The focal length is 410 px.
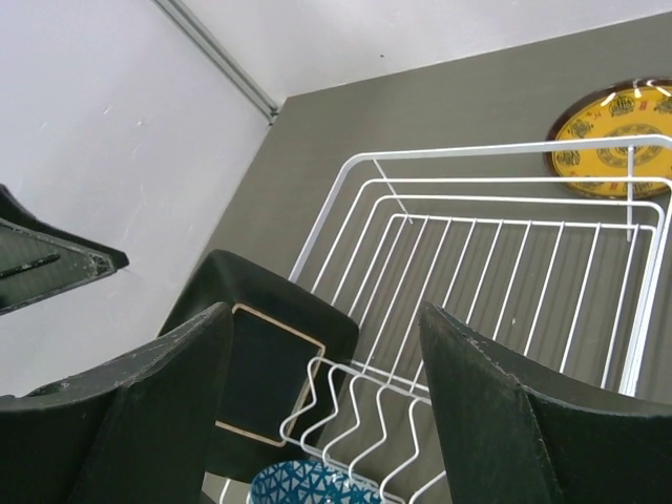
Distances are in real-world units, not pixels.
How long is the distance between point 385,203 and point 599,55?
31.3 centimetres

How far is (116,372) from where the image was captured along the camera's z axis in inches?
3.28

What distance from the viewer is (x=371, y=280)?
1.701ft

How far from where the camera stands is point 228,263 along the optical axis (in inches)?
15.50

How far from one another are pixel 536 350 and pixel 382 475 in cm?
18.7

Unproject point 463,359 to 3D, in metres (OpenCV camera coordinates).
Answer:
(0.031, 0.025, 0.100)

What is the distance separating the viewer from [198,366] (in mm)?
109

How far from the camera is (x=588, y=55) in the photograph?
50.3cm

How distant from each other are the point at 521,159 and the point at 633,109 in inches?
4.58

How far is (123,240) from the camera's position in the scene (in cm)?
77.0

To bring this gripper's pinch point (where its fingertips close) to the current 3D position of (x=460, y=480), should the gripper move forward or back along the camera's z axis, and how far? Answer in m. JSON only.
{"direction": "back", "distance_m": 0.047}

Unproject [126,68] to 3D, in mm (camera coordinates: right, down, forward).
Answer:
(-377, -336, 733)

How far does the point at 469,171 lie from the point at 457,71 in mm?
208

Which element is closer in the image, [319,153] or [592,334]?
[592,334]

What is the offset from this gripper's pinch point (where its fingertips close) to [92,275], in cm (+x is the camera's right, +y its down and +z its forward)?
(-16.4, -0.6, 13.2)

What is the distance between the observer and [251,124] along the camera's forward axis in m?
0.936

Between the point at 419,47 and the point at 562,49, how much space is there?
21.3cm

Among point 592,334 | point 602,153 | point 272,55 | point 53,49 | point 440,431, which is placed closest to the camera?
point 440,431

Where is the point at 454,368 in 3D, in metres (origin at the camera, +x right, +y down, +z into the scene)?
(0.031, 0.030, 0.108)

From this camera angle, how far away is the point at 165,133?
31.47 inches

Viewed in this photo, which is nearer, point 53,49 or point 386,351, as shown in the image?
point 386,351

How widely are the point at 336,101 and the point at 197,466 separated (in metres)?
0.760

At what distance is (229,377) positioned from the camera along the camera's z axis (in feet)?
1.205

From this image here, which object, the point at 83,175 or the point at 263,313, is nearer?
the point at 263,313

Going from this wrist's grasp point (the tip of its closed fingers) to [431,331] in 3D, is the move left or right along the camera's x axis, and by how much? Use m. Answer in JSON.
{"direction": "right", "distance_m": 0.034}

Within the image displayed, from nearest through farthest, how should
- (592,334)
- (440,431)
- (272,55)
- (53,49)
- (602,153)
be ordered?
(440,431)
(592,334)
(602,153)
(53,49)
(272,55)

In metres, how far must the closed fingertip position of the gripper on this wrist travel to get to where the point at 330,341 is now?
0.284
